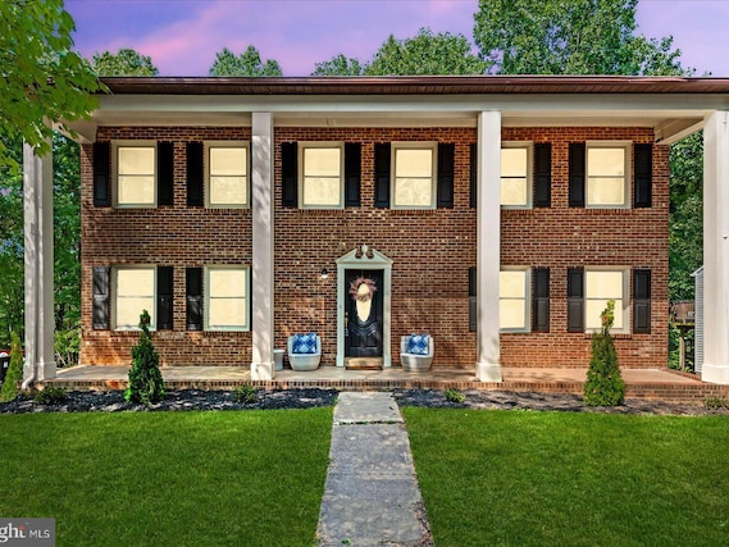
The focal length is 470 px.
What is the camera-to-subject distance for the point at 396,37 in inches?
1136

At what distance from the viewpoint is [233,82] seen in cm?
853

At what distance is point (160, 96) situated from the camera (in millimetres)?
8797

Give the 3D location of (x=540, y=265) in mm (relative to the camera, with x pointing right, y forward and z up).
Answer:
(3937, 10462, 173)

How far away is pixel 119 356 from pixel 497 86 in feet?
31.9

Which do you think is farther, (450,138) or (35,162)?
(450,138)

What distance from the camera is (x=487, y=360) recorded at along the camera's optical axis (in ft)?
28.5

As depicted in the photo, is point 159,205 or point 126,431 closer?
point 126,431

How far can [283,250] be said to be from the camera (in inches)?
414

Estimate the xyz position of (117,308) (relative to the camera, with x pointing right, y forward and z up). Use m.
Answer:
(-5.57, 10.79, -0.78)

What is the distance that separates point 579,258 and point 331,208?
566 centimetres

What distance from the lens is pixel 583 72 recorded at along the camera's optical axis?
20.3m

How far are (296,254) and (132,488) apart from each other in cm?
640

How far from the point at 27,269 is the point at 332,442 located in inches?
270

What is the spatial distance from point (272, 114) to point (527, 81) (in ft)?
15.4

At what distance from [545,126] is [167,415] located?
9303 millimetres

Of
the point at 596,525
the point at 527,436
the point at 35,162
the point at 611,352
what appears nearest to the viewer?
the point at 596,525

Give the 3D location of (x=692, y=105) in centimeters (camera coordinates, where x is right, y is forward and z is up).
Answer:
(601, 848, 307)

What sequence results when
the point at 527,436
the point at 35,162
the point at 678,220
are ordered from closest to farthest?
the point at 527,436 → the point at 35,162 → the point at 678,220

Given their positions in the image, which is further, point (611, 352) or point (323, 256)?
point (323, 256)

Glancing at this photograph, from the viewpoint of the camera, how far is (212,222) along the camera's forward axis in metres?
10.6

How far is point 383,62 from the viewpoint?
29.1 m

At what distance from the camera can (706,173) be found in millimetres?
8570
